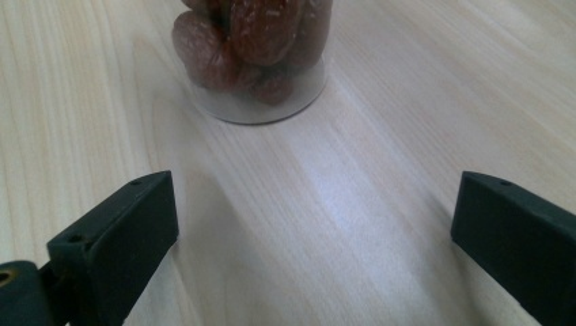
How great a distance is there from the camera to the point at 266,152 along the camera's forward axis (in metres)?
0.11

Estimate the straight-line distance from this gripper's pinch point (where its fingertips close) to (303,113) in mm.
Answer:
28

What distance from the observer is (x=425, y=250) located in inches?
3.78

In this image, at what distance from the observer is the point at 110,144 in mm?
117

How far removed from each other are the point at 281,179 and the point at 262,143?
1.7cm

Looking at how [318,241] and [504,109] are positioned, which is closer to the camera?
[318,241]

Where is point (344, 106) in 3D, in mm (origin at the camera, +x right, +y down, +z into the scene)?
(24, -23, 123)

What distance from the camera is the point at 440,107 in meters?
0.12

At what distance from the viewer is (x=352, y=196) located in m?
0.10

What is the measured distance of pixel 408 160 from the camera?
111 millimetres

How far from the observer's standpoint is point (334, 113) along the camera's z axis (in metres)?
0.12

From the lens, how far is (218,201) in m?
0.10

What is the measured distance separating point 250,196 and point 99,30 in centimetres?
12.1

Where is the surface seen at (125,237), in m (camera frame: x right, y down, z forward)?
(-0.034, 0.016, 0.062)

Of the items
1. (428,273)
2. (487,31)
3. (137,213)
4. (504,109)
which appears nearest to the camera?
(137,213)

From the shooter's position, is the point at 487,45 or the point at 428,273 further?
the point at 487,45

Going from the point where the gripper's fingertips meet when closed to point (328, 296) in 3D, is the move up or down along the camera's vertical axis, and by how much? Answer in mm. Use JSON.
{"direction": "down", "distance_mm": 35}

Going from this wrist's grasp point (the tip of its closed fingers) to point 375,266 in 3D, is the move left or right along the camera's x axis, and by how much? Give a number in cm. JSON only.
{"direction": "right", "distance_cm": 1.9}

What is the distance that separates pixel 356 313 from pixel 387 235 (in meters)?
0.03

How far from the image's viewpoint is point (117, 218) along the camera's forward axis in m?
0.06

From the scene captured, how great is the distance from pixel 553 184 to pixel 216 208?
0.12 m

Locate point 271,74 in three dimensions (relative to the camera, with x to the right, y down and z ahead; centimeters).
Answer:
(-0.6, -3.2, 10.5)

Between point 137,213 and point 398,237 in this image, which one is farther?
point 398,237

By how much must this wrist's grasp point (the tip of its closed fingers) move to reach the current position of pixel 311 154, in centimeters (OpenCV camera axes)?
(0.0, -1.0, 0.1)

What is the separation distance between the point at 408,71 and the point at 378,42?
0.070 ft

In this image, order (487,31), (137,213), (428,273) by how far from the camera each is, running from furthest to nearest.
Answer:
(487,31)
(428,273)
(137,213)

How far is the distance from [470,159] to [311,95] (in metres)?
0.07
